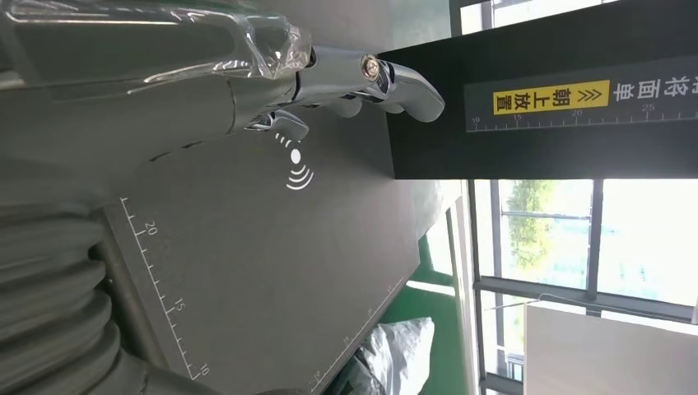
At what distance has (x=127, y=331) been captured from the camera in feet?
0.559

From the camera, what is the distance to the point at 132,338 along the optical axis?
17.2cm
